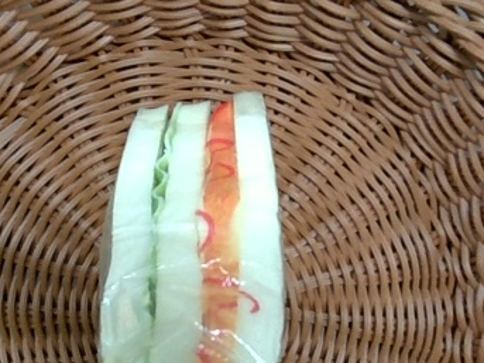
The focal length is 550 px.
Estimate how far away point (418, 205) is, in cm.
22.8
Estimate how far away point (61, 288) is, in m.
0.223
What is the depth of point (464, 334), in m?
0.225
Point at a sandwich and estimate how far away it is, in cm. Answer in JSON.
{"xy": [192, 312], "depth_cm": 14.0}
